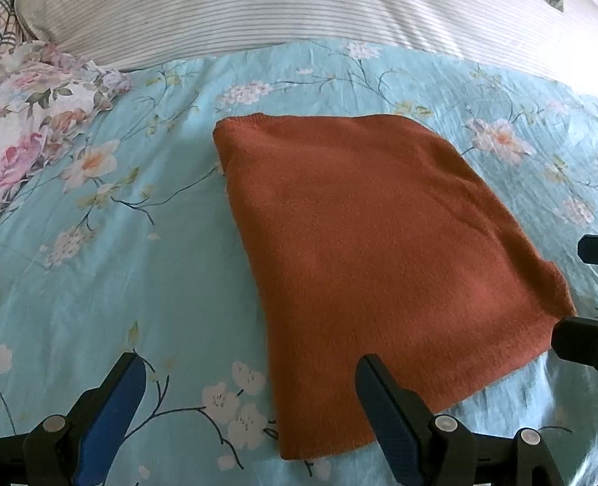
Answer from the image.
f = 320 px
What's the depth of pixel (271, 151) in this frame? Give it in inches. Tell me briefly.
Along the camera's viewing axis, pixel (271, 151) is 11.7 inches out.
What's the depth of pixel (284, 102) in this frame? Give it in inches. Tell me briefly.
Along the camera's viewing axis, pixel (284, 102) is 16.9 inches out.
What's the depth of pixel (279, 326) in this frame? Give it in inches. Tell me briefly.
Along the camera's viewing axis, pixel (279, 326) is 7.3 inches out.
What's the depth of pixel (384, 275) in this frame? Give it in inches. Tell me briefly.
Along the camera's viewing axis, pixel (384, 275) is 8.2 inches out.
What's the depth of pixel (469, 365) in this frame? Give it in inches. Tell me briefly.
Along the camera's viewing axis, pixel (469, 365) is 6.7 inches out.
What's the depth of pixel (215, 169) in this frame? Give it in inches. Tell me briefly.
Along the camera's viewing axis, pixel (215, 169) is 13.5 inches out.
